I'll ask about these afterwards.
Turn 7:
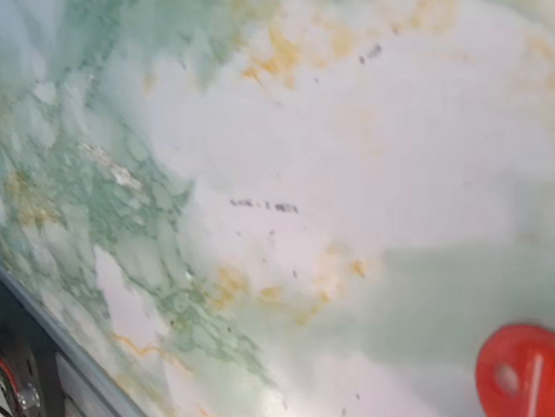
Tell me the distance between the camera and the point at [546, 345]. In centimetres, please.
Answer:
Approx. 8.0 cm
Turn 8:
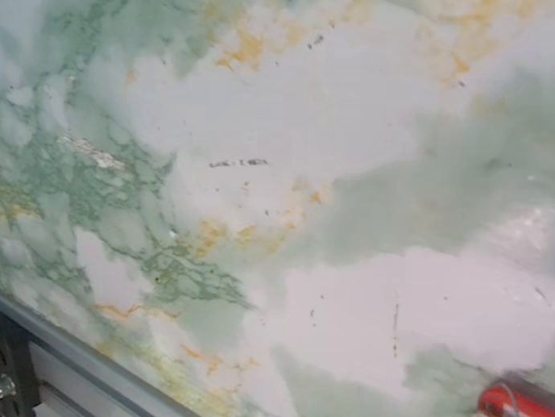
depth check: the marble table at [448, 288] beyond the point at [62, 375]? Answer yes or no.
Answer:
No
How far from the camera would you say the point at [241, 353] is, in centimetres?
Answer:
Approx. 22.0 cm
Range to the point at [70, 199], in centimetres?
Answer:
Approx. 27.6 cm
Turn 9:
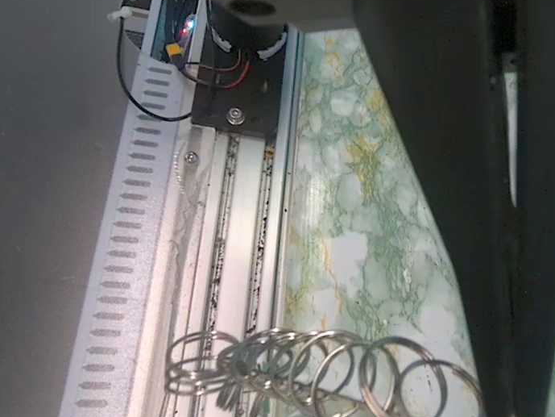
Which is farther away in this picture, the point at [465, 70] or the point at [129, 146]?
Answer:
The point at [129, 146]
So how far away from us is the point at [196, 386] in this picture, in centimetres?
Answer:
Approx. 41.7 cm
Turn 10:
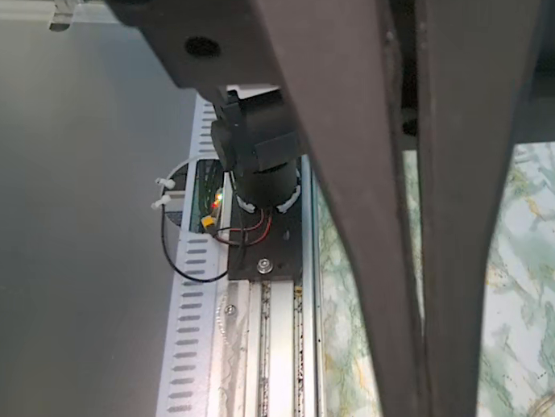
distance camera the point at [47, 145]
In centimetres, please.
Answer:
Approx. 66.4 cm
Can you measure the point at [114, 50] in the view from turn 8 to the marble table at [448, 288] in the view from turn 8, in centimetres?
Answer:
Approx. 14.7 cm
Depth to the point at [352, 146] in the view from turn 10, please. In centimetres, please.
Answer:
Approx. 7.9 cm
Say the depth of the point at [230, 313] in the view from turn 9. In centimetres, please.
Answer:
Approx. 44.0 cm
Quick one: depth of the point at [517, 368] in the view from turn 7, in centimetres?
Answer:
Approx. 8.4 cm
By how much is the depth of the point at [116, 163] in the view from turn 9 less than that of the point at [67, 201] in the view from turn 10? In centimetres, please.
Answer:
14.3 cm
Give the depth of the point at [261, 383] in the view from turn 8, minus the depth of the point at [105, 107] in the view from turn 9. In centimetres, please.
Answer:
-27.6 cm
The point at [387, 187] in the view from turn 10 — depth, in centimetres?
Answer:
Approx. 7.8 cm
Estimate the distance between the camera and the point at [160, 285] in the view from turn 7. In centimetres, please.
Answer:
Approx. 20.3 cm
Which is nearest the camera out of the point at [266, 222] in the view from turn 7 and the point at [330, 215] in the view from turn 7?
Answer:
The point at [330, 215] in the view from turn 7
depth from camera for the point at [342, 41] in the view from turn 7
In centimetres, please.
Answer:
Approx. 10.5 cm
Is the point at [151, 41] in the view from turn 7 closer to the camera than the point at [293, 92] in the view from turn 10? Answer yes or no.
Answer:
No
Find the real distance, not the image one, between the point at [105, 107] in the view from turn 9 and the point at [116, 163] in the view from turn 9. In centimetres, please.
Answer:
Approx. 4.9 cm
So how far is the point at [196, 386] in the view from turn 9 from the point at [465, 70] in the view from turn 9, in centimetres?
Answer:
Approx. 37.4 cm
